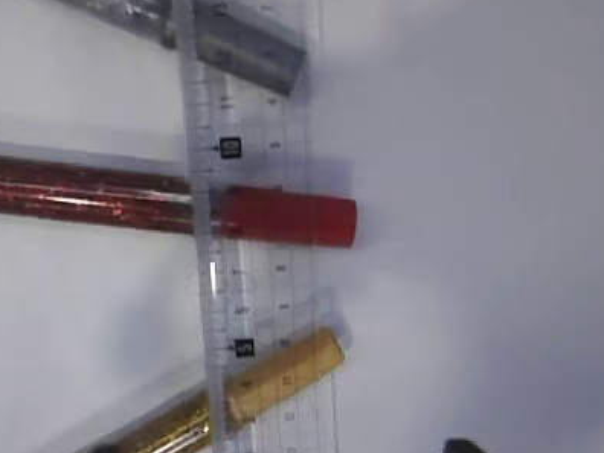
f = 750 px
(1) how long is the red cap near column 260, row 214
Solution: Looks like 3.4 centimetres.
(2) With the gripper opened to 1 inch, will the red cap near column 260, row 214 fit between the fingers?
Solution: yes
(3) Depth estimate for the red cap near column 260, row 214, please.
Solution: It's roughly 18.7 centimetres from the lens.
